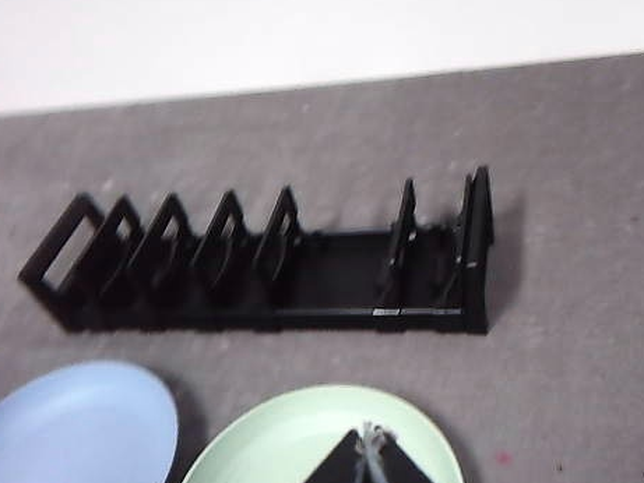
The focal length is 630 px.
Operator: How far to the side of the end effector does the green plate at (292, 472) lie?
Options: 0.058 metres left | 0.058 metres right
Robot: 0.058 metres left
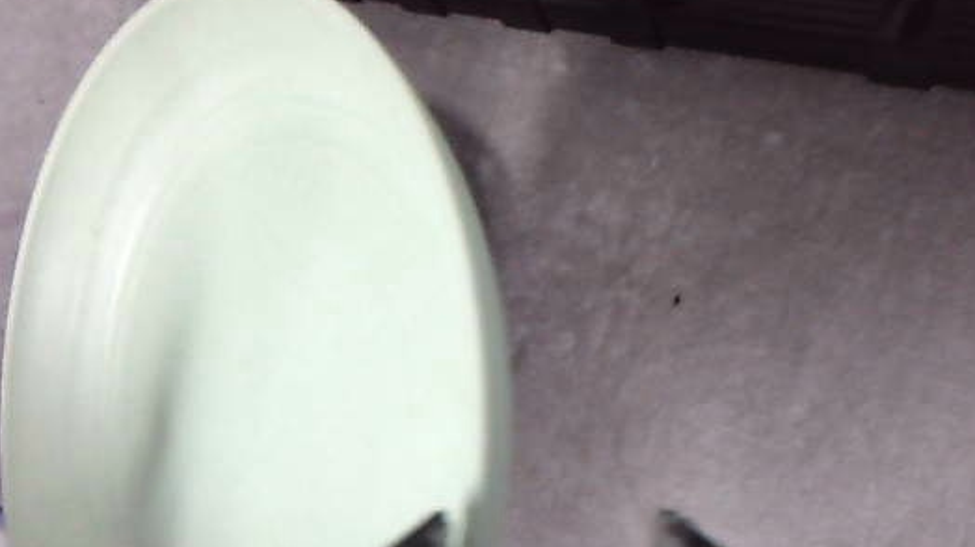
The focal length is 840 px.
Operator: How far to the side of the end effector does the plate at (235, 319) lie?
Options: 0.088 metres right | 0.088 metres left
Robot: 0.088 metres left
